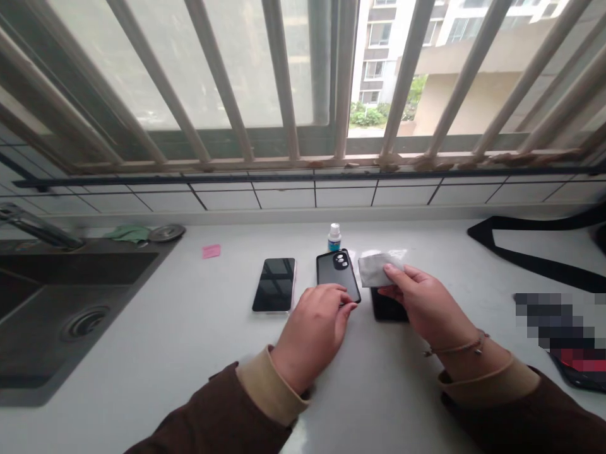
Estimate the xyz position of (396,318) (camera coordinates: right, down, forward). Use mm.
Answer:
(161, 212, 339)

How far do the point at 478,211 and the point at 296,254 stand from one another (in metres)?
0.51

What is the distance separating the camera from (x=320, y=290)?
304mm

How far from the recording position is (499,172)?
17.02 inches

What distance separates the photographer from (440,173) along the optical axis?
44.5 cm

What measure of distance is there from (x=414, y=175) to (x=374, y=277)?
1.077 feet

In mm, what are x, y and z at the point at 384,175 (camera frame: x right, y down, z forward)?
(189, -157, 455)

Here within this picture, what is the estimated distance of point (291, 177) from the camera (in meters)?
0.47

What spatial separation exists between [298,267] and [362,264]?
15.4cm

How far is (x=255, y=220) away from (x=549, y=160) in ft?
2.33

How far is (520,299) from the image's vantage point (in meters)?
0.34

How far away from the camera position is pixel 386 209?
538 mm

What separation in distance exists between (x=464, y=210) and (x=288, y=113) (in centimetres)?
53.2

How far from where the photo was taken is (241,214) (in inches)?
22.59

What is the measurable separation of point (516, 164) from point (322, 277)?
52.9cm

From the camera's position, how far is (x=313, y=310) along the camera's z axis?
0.26 metres

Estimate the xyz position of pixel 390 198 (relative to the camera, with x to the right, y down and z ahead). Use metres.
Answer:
(0.231, -0.100, 0.517)

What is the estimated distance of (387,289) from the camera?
1.150ft
